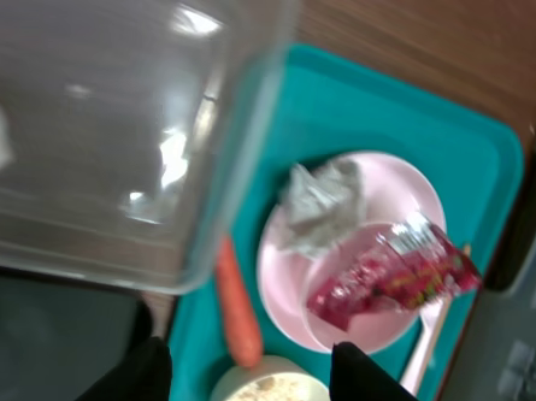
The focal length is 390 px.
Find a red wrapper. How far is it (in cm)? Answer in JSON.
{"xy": [412, 269], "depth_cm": 32.4}
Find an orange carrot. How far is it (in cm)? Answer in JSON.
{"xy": [241, 324], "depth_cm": 32.3}
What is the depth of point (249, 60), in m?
0.296
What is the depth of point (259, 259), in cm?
31.7
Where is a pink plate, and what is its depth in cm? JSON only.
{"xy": [399, 190], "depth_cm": 35.1}
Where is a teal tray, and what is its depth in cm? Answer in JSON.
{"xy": [348, 110], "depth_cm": 33.2}
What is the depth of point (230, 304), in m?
0.320
